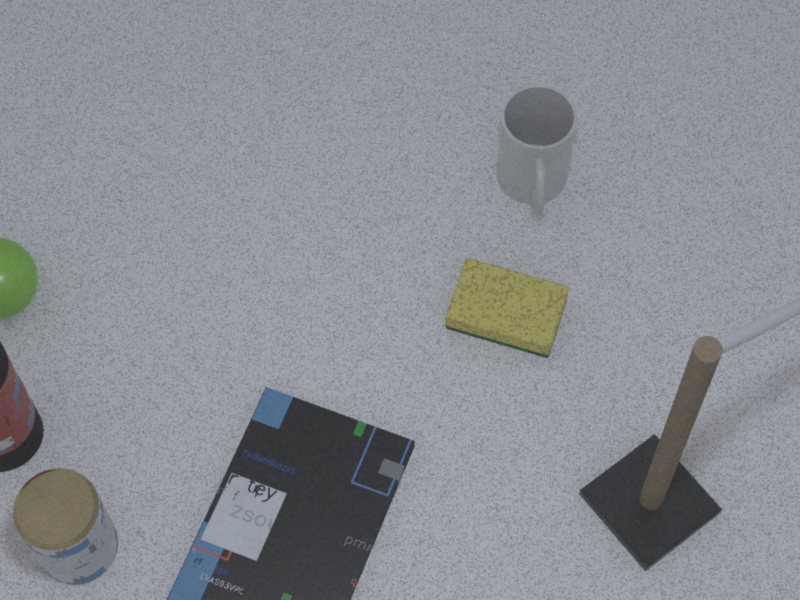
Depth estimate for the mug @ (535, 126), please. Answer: About 1.66 meters
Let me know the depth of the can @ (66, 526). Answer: About 1.40 meters
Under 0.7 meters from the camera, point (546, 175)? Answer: Nope
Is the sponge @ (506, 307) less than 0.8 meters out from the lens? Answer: Nope
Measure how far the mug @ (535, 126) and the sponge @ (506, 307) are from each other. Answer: About 0.20 meters
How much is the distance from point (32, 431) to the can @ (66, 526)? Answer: About 0.15 meters
